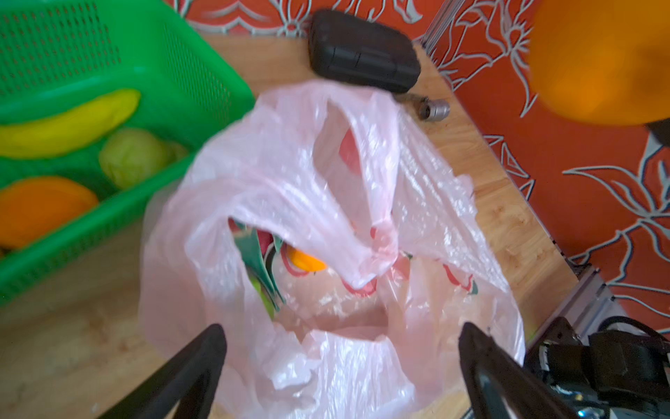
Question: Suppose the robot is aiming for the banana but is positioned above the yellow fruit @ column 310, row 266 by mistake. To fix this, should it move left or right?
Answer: Left.

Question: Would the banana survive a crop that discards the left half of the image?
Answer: No.

